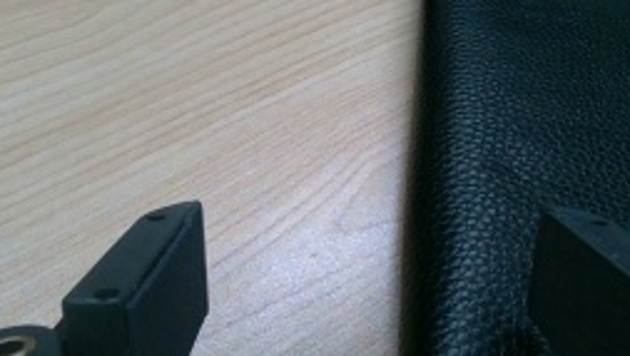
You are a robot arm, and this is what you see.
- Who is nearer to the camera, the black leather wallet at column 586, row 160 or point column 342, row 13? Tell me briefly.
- It's the black leather wallet at column 586, row 160.
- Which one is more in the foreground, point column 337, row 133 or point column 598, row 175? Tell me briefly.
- Point column 598, row 175 is closer to the camera.
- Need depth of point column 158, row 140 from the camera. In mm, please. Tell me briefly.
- Looks like 162 millimetres.
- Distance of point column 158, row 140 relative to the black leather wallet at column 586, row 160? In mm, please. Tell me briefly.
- Somewhere around 122 millimetres.
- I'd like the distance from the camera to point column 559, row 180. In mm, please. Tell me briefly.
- Roughly 141 millimetres from the viewpoint.
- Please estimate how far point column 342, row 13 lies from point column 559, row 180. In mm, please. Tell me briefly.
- It's about 110 millimetres.
